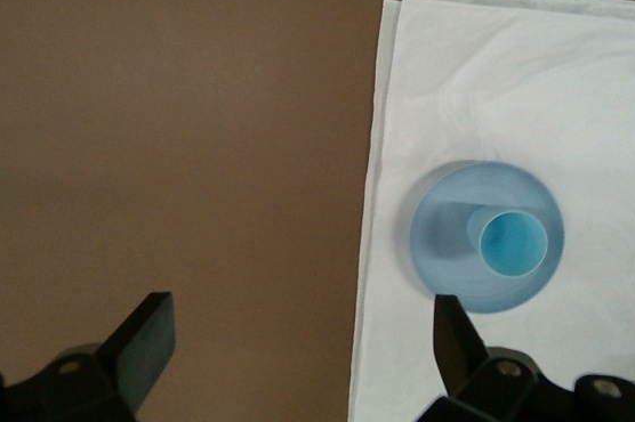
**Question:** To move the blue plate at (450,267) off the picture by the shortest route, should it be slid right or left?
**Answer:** right

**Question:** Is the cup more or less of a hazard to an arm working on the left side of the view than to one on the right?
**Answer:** less

